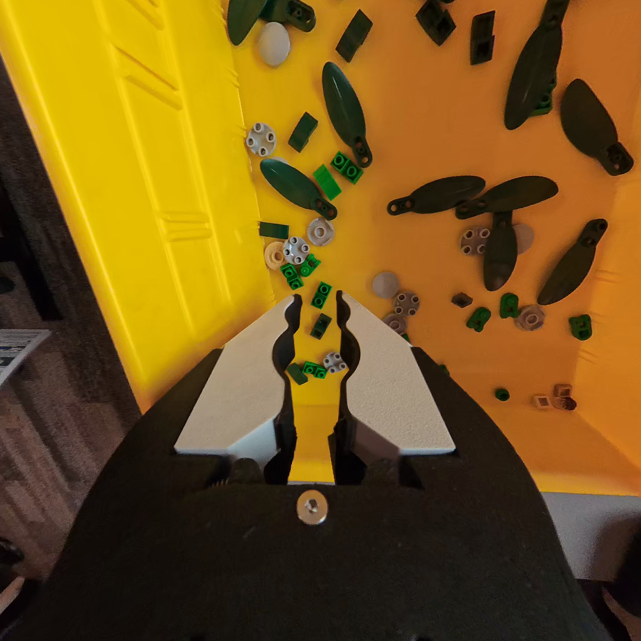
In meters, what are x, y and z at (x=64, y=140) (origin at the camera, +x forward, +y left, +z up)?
(0.065, 0.062, 0.044)

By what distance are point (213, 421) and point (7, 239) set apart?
1.423 m

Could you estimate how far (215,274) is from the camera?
0.119 meters

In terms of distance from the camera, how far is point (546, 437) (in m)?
0.154

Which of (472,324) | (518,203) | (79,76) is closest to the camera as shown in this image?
(79,76)

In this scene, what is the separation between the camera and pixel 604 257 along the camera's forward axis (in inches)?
5.49

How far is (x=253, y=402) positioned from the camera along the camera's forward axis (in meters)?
0.076

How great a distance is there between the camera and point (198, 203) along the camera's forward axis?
0.110 meters

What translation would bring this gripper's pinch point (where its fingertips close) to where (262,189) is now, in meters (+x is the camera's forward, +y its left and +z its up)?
(0.000, 0.033, 0.060)

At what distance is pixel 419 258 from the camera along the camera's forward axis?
0.154 meters

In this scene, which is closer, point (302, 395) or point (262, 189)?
point (262, 189)

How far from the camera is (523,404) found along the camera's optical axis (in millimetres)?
175

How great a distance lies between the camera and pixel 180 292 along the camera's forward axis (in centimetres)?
10.0

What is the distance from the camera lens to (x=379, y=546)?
0.148 feet

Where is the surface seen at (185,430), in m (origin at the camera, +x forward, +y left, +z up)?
(0.068, 0.034, -0.028)

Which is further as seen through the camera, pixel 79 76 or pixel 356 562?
pixel 79 76

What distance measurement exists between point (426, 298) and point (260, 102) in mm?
139

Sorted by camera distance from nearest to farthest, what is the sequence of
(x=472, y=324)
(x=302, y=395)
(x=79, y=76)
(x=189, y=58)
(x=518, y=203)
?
(x=79, y=76), (x=189, y=58), (x=518, y=203), (x=472, y=324), (x=302, y=395)

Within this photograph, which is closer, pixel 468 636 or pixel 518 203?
pixel 468 636

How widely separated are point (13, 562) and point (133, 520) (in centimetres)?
299.8

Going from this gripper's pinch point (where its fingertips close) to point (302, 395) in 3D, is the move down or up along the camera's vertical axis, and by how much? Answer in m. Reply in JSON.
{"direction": "down", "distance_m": 0.070}

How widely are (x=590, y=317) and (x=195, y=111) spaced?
8.73 inches

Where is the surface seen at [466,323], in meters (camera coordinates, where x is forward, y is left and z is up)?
(0.163, -0.089, -0.002)

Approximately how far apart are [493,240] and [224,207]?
0.450 ft

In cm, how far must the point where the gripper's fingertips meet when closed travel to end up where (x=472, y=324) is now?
9.3

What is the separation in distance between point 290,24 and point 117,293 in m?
0.148

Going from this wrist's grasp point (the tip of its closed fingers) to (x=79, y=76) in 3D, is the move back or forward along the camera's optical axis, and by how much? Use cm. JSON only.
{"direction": "back", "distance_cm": 8.4}
